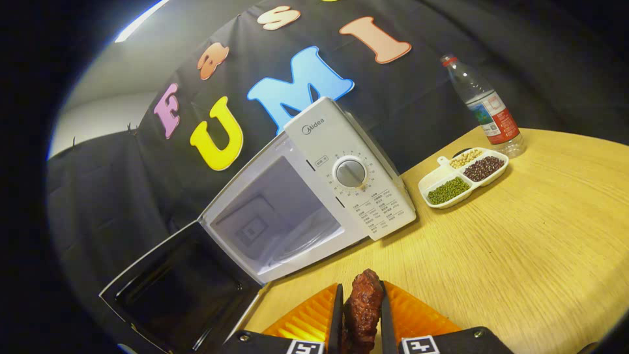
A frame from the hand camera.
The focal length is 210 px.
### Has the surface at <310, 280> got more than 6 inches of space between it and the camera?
Yes

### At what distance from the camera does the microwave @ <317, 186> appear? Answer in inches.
12.1 inches

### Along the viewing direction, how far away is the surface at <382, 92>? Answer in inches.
25.7 inches

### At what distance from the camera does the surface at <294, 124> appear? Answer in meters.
0.292 meters

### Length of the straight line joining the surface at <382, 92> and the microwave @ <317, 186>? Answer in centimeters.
53.8 centimeters

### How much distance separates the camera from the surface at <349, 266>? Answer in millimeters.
308 millimeters

